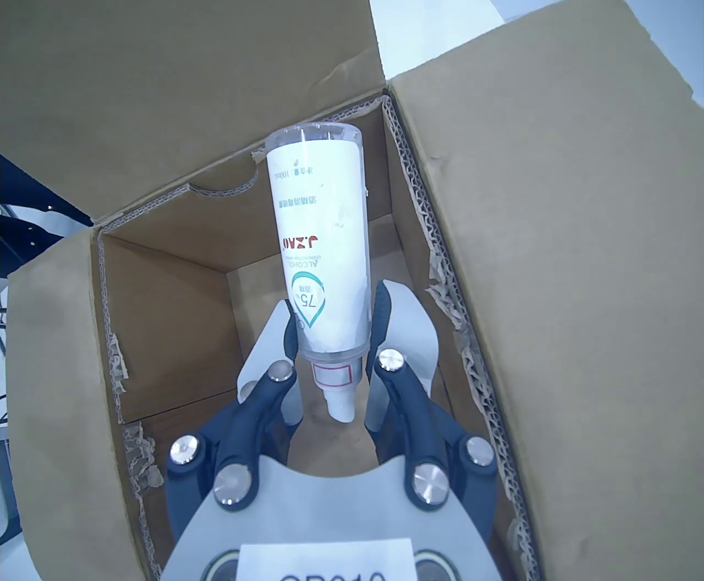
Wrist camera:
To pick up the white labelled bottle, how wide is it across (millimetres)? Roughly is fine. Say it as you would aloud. Thirty-three millimetres.
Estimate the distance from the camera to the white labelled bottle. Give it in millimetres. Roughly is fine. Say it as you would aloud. Ninety-four millimetres.
